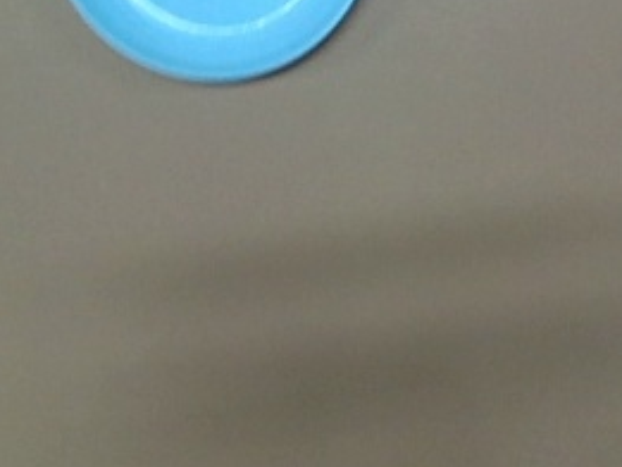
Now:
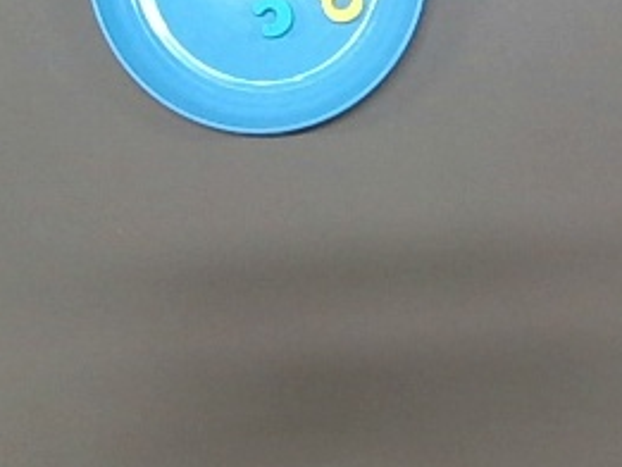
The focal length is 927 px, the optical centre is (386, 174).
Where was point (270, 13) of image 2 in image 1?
out of view
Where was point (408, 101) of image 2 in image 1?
[371, 36]
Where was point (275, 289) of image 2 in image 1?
[257, 230]
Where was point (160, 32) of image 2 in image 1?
out of view
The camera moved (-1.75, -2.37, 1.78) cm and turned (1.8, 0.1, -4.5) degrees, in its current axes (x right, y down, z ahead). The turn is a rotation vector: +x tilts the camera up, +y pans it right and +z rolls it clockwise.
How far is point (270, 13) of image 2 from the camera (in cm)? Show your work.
Match in image 1: out of view, so can't triangulate
Depth by eye ~ 55.2 cm
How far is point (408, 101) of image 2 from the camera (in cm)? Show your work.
Match in image 1: (371, 36)
Lens distortion: small
With the camera's turn undone = (371, 36) rotated by (-1.8, -0.1, 4.5) degrees = (379, 65)
Shift in y = 65 - 101 = -36 px
Pixels from centre = 65 - 174 = -109 px
Depth = (focal length * move down - pixels from centre * move ahead) / shift = (927 * (-2.37) - (-109) * 1.78) / (-36) = (-2196.99 - (-194.02)) / (-36) = -2002.97 / (-36) = 55.6 cm
